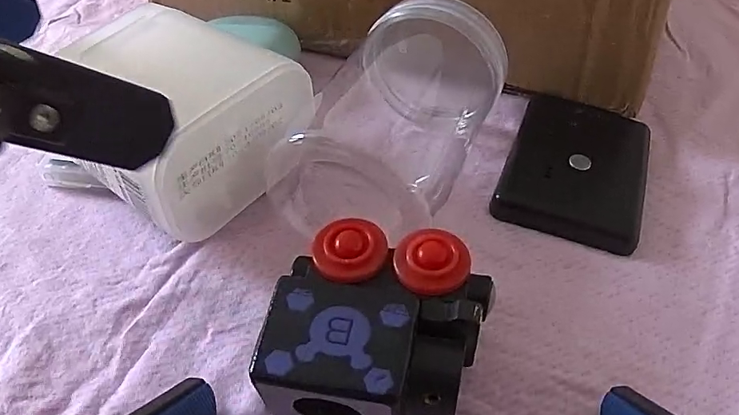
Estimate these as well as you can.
Checking: how far is the flat black box from my camera right now? Use m. Answer in JSON.
Answer:
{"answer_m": 0.200}
What gripper opening do I need for the flat black box? Use m. Answer in JSON.
Answer:
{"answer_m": 0.050}
Give me the depth of the black cube toy. Use m. Answer in JSON.
Answer:
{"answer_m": 0.132}
Next, the distance between the black cube toy at (x=343, y=351) and the flat black box at (x=570, y=175). Use m. Answer in JSON.
Answer:
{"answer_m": 0.109}
